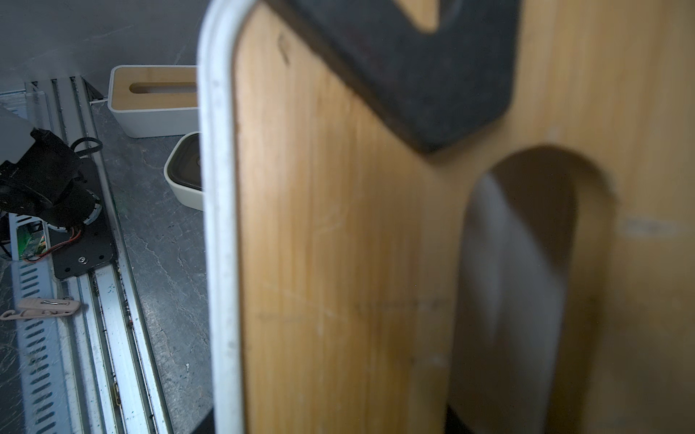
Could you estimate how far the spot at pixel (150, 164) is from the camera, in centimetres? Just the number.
45.5
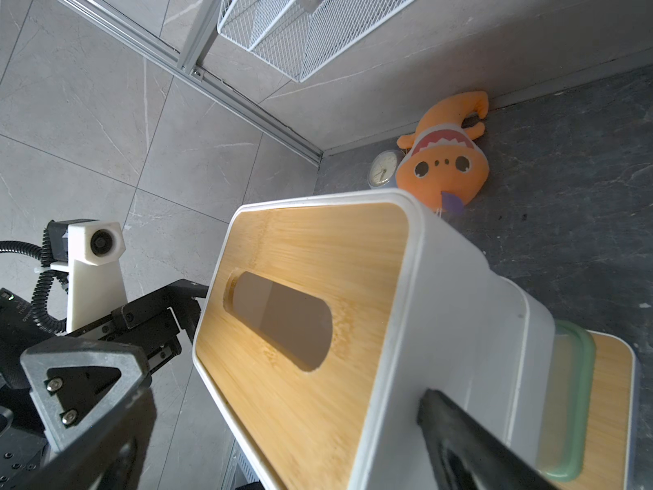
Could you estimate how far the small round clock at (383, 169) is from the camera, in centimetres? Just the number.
56.2
